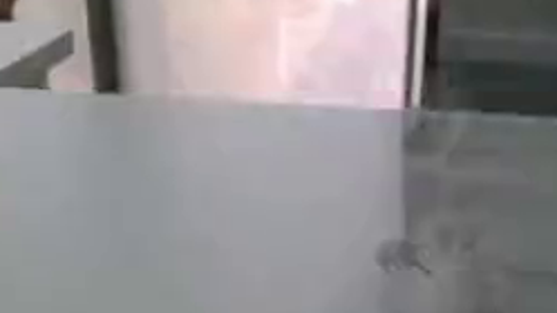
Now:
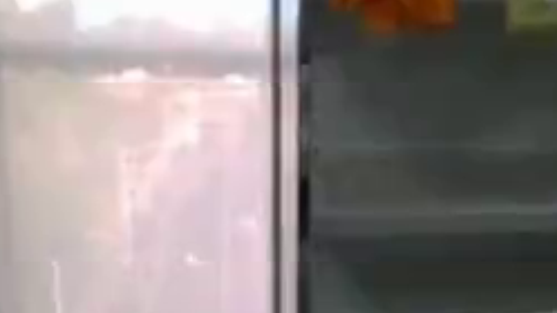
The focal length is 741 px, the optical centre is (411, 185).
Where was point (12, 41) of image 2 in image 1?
out of view
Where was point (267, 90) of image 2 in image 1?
out of view
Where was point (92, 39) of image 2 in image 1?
out of view
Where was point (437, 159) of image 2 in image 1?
out of view
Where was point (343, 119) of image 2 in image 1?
out of view
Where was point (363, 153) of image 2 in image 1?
out of view
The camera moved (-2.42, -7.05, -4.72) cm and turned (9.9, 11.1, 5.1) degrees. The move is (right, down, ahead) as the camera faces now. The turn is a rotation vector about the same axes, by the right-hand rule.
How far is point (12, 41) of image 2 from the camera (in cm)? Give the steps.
Match in image 1: out of view, so can't triangulate
Depth by eye ≈ 153.3 cm
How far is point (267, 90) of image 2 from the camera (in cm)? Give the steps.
Match in image 1: out of view, so can't triangulate
Depth by eye ≈ 161.4 cm
